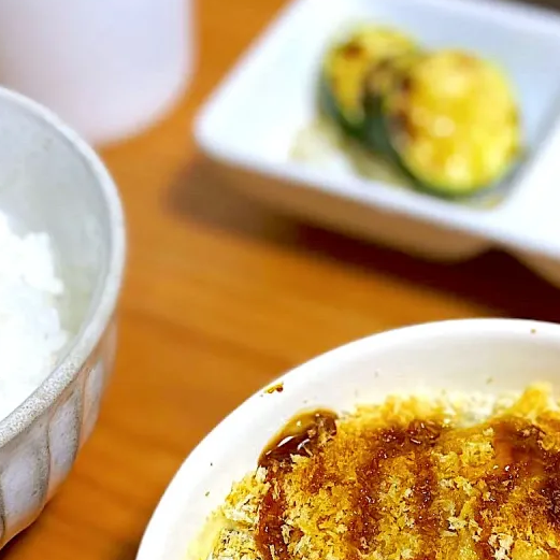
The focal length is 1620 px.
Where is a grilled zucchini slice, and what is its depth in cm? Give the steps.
Position in the image: (447, 123)
Edge pixels: (372, 77), (514, 168)
Apparent span = sqrt((514 - 372)^2 + (168 - 77)^2) = 169 px
True span: about 5.1 cm
Depth = focal length * true span / apparent span = 1620 * 5.1 / 169 = 48.9 cm
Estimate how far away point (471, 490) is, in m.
0.367
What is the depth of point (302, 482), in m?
0.369
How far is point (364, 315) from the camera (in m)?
0.472
